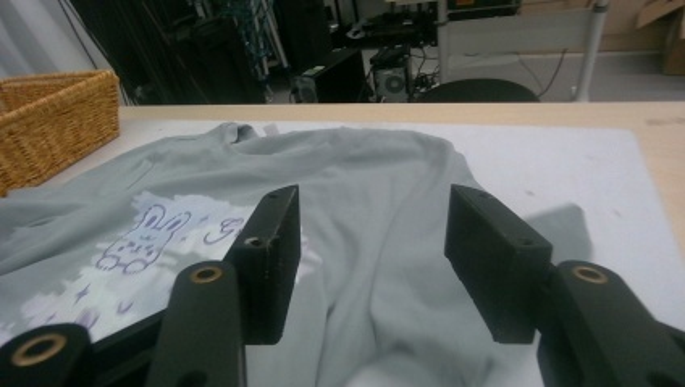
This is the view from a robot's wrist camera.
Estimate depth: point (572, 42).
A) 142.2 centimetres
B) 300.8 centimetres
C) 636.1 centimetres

A

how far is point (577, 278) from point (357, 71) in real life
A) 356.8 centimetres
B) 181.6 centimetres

B

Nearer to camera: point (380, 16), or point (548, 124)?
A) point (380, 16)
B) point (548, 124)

B

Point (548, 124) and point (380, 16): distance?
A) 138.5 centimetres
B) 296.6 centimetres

B

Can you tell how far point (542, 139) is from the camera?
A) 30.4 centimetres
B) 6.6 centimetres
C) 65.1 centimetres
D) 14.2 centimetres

A

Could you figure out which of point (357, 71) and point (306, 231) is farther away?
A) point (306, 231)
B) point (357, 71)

B

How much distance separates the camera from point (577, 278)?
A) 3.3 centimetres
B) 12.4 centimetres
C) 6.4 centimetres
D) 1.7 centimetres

C

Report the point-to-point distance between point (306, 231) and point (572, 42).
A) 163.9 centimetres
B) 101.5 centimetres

A

